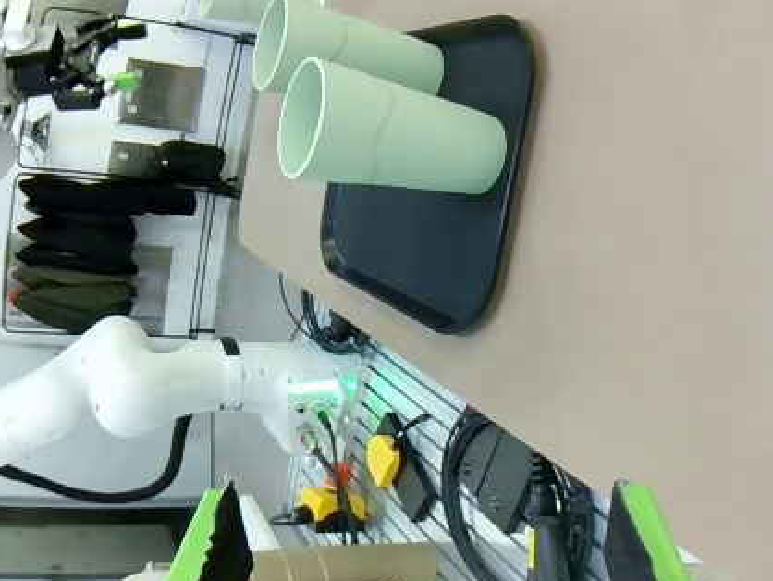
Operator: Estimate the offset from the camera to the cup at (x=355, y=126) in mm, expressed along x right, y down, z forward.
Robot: -35, -124, 431
